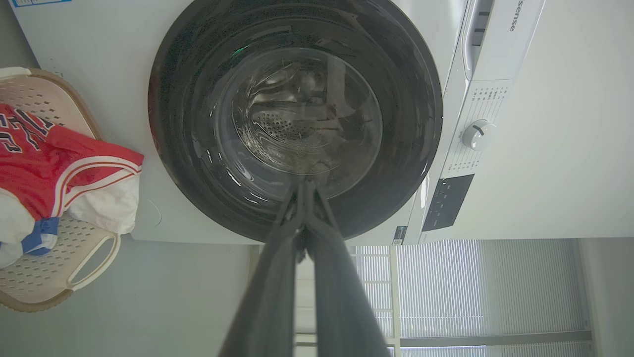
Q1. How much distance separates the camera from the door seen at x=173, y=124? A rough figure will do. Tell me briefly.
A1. It's 41 centimetres away.

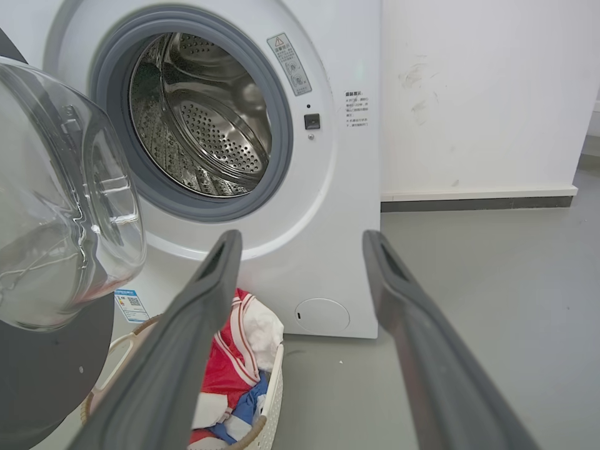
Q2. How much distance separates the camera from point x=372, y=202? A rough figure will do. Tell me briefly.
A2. It's 48 centimetres away.

